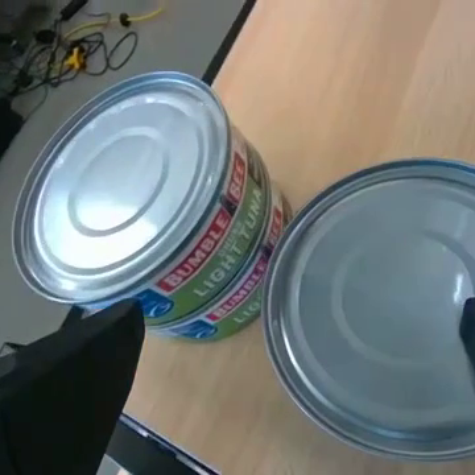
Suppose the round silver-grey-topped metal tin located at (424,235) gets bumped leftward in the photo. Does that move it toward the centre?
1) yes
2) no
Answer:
1
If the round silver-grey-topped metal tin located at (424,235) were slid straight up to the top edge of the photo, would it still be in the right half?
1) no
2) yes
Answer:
2
